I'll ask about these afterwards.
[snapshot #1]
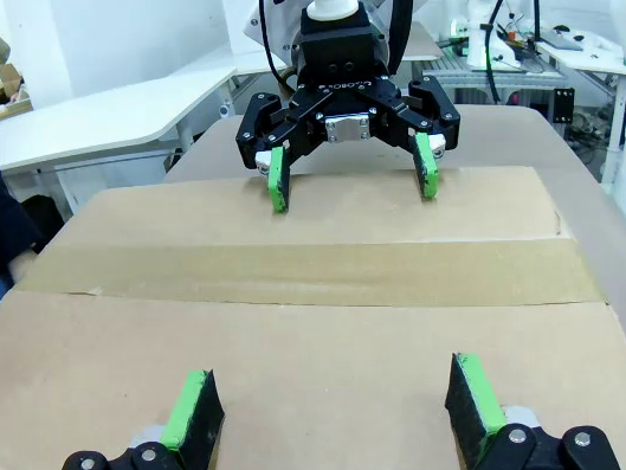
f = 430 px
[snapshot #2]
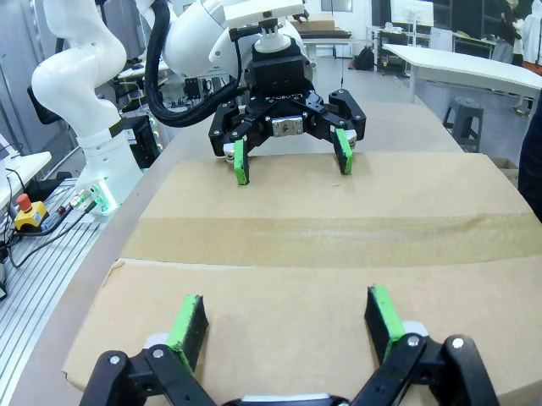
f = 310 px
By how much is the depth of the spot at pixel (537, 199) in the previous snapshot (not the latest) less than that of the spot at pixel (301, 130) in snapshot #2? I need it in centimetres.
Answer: 5.6 cm
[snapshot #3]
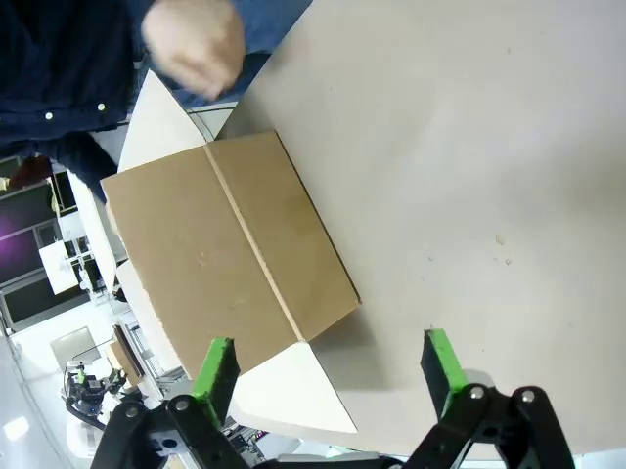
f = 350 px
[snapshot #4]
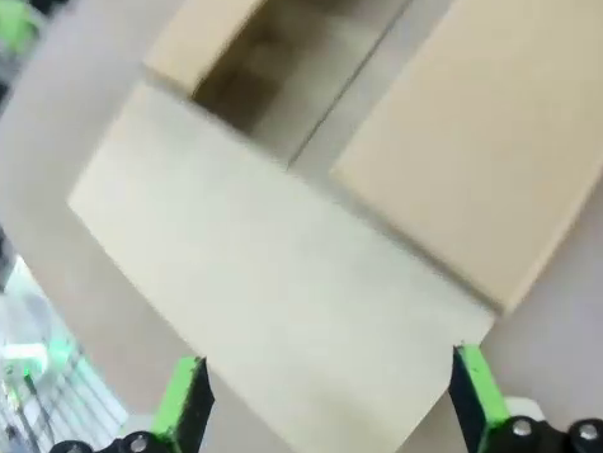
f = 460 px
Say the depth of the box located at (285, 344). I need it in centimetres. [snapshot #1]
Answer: 17.8 cm
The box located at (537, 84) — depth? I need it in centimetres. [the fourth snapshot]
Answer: 22.8 cm
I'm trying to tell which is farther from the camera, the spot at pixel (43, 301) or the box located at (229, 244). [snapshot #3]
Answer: the spot at pixel (43, 301)
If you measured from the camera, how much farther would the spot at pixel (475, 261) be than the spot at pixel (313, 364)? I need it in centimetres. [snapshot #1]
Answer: 3.9 cm
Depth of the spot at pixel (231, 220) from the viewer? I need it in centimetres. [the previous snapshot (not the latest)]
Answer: 37.2 cm
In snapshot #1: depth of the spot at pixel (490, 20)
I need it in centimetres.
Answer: 138.0 cm
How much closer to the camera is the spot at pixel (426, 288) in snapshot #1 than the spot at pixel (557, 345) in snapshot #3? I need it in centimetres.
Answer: 7.3 cm
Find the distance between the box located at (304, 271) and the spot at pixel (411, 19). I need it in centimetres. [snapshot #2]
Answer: 520.2 cm
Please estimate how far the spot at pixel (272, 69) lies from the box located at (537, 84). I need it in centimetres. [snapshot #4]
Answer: 28.0 cm
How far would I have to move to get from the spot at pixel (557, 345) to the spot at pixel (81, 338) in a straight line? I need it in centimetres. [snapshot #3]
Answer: 671.9 cm
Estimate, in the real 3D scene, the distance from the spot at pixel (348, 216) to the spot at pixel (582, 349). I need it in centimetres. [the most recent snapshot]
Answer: 20.5 cm
